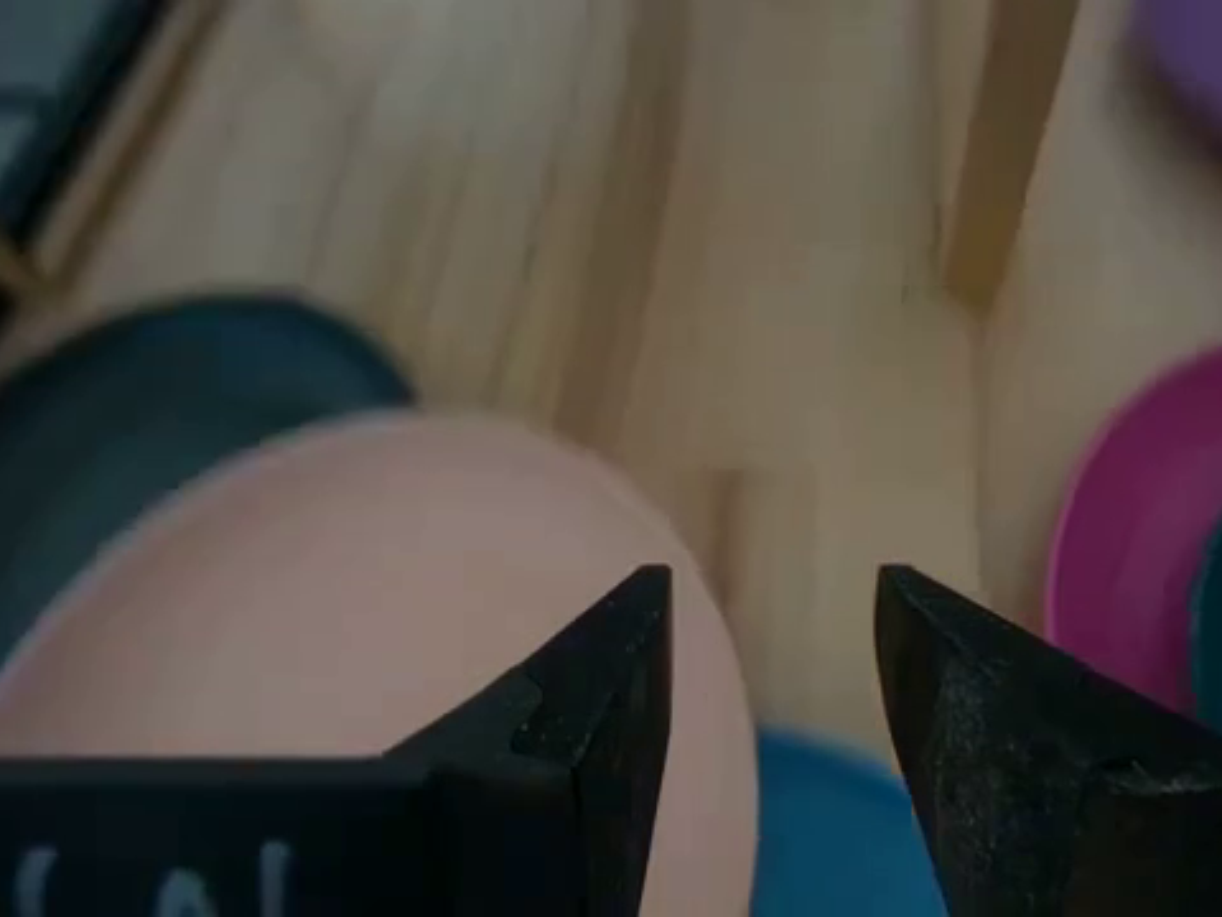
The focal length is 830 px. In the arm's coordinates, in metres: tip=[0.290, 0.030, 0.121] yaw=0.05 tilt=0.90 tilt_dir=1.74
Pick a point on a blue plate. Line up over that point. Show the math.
Blue plate: pixel (846, 867)
Where the gripper would land: (821, 773)
Error right in the picture ≈ 0.004 m
Error up in the picture ≈ -0.020 m
Picture right, in the arm's axes = (cos(yaw), sin(yaw)) = (cos(0.05), sin(0.05)) = (0.999, 0.050)
Picture up, in the arm's axes = (-sin(yaw), cos(yaw)) = (-0.050, 0.999)
Move = error right · picture right + error up · picture up = 0.004 · (0.999, 0.050) + (-0.020) · (-0.050, 0.999) = (0.005, -0.020) m
New position = tip + move = (0.290, 0.030) + (0.005, -0.020) = (0.295, 0.010) m
Distance to move = √(0.005² + (-0.020)²) = 0.021 m
Lined up before the move (within 0.02 m)? 0.021 ≥ 0.02, so no
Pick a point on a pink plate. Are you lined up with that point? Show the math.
Pink plate: pixel (1202, 429)
Where the gripper would land: (821, 773)
Error right in the picture ≈ 0.119 m
Error up in the picture ≈ 0.095 m
Picture right, in the arm's axes = (cos(yaw), sin(yaw)) = (cos(0.05), sin(0.05)) = (0.999, 0.050)
Picture up, in the arm's axes = (-sin(yaw), cos(yaw)) = (-0.050, 0.999)
Move = error right · picture right + error up · picture up = 0.119 · (0.999, 0.050) + 0.095 · (-0.050, 0.999) = (0.114, 0.101) m
New position = tip + move = (0.290, 0.030) + (0.114, 0.101) = (0.404, 0.131) m
Distance to move = √(0.114² + 0.101²) = 0.152 m
Lined up (within 0.02 m)? 0.152 ≥ 0.02, so no
